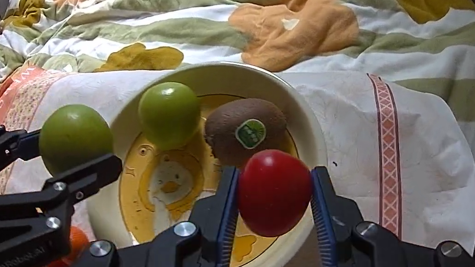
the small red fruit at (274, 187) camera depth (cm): 10.2
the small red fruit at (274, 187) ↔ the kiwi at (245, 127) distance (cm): 9.7
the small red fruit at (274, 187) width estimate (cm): 2.9
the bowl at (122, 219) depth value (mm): 204
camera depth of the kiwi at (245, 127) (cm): 19.6
